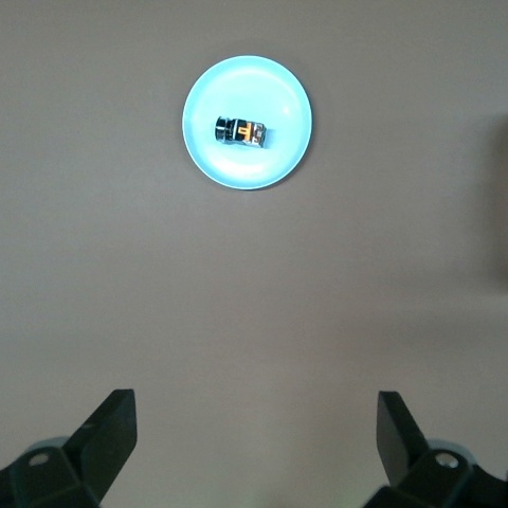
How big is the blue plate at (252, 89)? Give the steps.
Actual size ≈ 18.5 cm
Edge pixels: (200, 169), (293, 76)
Size in the image = √((293 - 200)² + (169 - 76)²) = 132 px
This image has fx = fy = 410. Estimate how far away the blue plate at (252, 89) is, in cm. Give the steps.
Distance from the camera = focal length · actual size / size in the image = 410 · 18.5 / 132 = 57.5 cm
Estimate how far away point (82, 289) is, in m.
0.641
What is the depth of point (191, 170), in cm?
61.1
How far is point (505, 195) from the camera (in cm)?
58.0
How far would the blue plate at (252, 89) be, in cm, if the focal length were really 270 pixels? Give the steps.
Distance from the camera = focal length · actual size / size in the image = 270 · 18.5 / 132 = 37.8 cm
